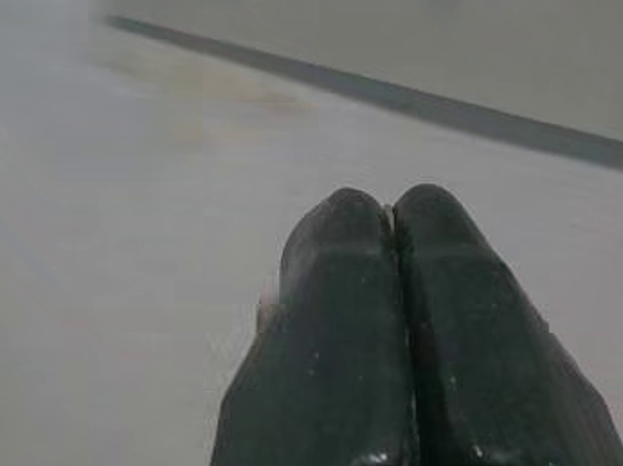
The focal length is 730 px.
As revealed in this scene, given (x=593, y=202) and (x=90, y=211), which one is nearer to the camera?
(x=593, y=202)

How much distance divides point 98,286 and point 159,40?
0.160 m

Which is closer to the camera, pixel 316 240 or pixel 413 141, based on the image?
pixel 316 240

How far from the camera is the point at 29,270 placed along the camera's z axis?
1.480 feet

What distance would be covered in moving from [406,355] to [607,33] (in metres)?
0.212

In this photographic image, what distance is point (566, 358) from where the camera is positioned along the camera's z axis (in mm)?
68

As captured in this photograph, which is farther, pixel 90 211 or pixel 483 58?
pixel 90 211

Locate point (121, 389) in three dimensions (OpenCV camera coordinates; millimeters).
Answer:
(-115, 95, 453)

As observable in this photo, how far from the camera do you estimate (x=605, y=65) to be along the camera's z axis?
24.7 cm

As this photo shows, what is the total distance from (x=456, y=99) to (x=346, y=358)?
0.753 ft

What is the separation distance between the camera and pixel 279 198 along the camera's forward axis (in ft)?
1.113

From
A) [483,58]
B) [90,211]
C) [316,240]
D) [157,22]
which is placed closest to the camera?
[316,240]

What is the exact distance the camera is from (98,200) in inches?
15.68

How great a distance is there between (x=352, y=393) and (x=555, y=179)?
0.763 feet

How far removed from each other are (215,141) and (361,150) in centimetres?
7.5

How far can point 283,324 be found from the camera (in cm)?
6.9

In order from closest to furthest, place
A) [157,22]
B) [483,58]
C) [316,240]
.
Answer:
[316,240], [483,58], [157,22]

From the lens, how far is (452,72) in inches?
10.76

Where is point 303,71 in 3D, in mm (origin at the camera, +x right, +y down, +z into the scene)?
(-3, -68, 306)

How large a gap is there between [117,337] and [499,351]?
0.397 metres

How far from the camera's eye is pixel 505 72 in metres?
0.264

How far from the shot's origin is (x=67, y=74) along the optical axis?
37.2 cm

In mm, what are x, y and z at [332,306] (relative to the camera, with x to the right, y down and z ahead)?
(2, 7, 69)
